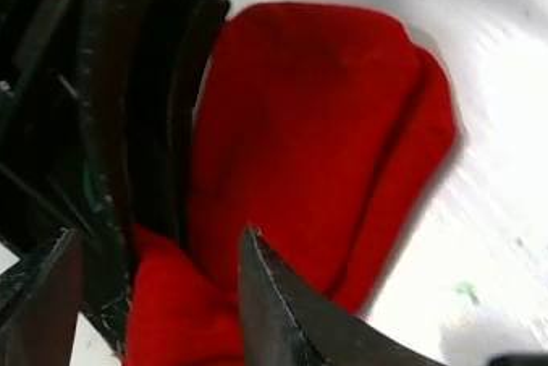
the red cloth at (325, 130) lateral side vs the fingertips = right
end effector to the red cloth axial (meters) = 0.06
